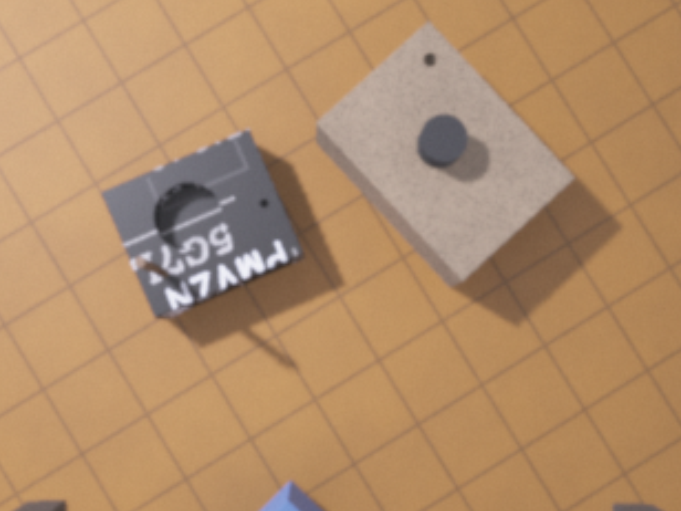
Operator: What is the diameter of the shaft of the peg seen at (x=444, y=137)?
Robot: About 23 mm.
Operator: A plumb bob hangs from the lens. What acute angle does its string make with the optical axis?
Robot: About 8°.
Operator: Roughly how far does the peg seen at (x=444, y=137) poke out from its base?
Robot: About 13 mm.
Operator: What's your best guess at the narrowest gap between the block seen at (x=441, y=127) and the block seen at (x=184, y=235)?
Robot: About 31 mm.
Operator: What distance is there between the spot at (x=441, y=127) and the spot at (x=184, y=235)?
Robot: About 139 mm.
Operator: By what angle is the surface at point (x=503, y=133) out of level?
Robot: About 0°.
